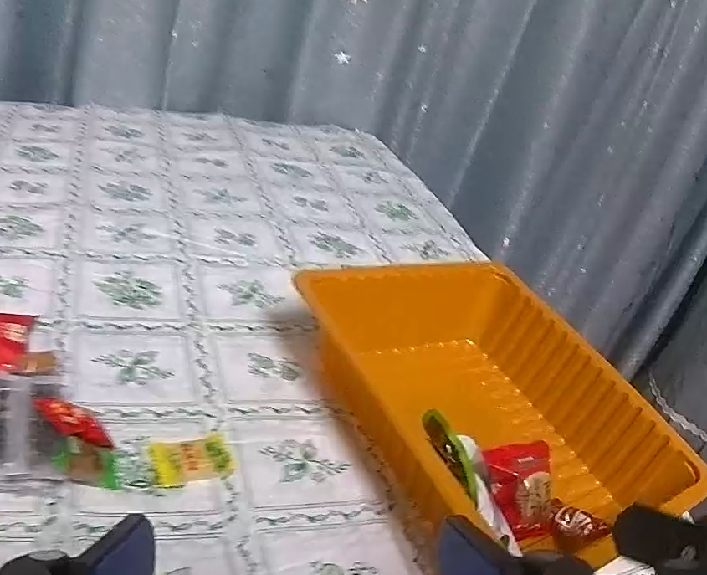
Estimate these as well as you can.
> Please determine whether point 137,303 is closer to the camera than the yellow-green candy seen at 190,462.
no
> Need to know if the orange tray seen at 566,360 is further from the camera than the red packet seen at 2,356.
yes
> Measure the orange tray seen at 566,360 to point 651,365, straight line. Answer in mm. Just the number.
1138
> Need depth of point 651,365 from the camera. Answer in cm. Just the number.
144.8
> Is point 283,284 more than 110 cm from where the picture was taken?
no
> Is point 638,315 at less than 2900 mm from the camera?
yes
